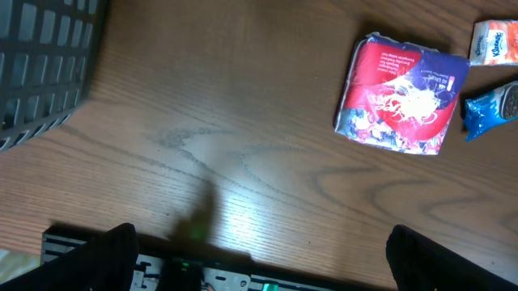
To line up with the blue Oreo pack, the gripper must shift right.
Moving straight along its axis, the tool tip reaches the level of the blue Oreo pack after 264 mm.
